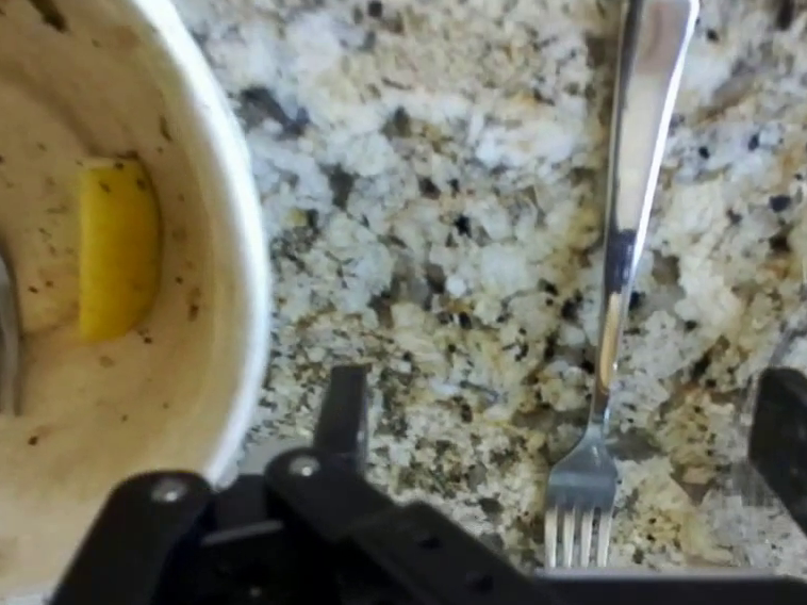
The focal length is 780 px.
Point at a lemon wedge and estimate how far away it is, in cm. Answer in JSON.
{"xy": [116, 252], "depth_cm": 22.8}
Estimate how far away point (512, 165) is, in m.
0.24
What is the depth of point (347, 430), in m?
0.13
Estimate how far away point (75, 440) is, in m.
0.26
